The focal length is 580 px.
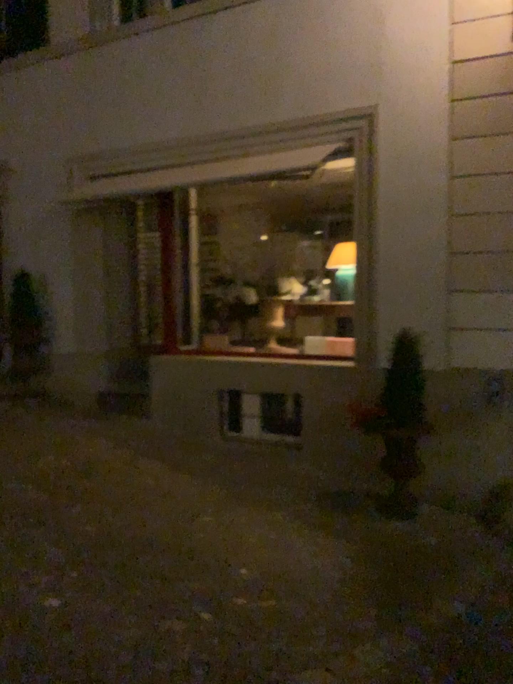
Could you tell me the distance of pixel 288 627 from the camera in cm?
302

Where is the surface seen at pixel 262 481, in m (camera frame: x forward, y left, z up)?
(4.98, -0.06, -1.27)

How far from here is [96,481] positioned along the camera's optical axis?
15.4 feet

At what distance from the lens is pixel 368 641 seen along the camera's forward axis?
9.78 ft

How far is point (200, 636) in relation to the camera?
2885 millimetres

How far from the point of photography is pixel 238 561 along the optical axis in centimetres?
361

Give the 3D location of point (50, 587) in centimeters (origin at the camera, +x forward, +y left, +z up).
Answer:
(316, 112, -139)

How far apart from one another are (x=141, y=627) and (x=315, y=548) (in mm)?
1408

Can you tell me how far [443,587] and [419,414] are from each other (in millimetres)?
1354

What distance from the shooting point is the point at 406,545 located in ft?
13.6

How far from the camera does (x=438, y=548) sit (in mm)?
4172

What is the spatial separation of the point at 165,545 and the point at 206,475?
129cm

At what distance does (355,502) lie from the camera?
475cm

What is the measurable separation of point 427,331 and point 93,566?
3.08m

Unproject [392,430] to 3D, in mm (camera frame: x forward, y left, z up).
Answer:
(4566, -1087, -757)

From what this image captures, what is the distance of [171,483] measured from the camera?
4750 millimetres
